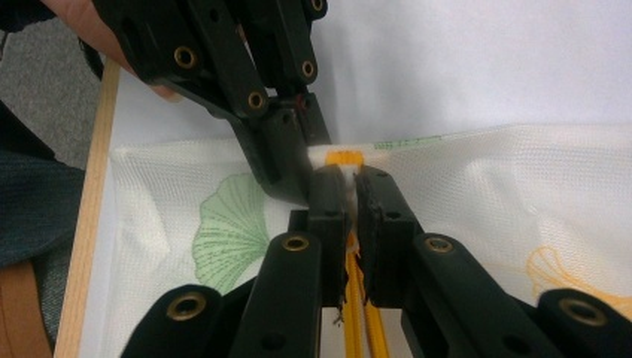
Query: Estimate the true distance between the surface at x=133, y=21 and the surface at x=218, y=218. No need to be exact.
Result: 0.08 metres
Query: Which of these two is further from the camera: the surface at x=382, y=91, the surface at x=218, y=218?
Result: the surface at x=382, y=91
Query: I'd like to know which is nearer the camera: the surface at x=534, y=230 or the surface at x=133, y=21.
Result: the surface at x=133, y=21
Query: So how far away from us is the surface at x=506, y=223 in this picture? No need to be exact.
Result: 0.14 metres
Query: Check whether the distance from the camera to the surface at x=419, y=302 exceeds 0.09 metres. Yes or no?
Result: no
Query: From this vantage point, how far off is the surface at x=231, y=167? No need to be exact.
Result: 0.14 metres
